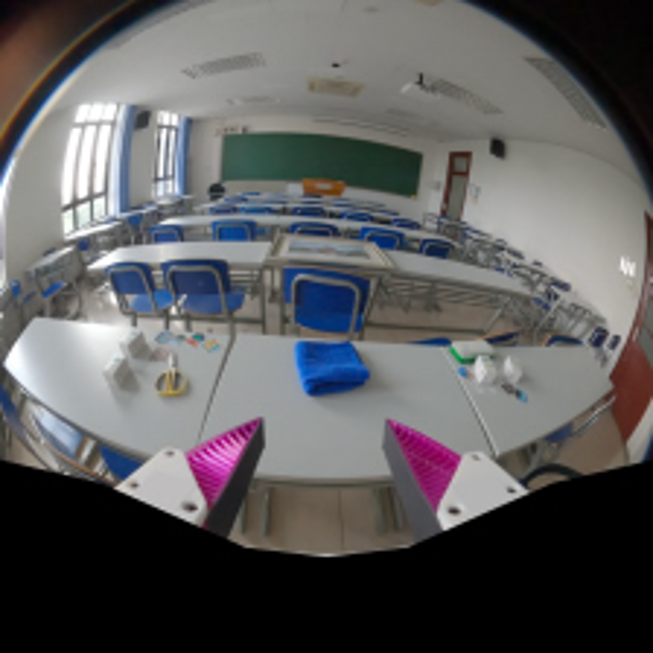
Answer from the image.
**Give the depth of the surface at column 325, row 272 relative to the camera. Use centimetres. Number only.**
104.6

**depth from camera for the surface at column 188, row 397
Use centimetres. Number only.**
47.4

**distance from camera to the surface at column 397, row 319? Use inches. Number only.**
96.8

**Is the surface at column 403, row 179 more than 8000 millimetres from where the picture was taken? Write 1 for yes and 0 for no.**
0

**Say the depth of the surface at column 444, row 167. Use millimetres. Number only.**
5666

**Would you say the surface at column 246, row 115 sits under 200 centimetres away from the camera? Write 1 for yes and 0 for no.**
0

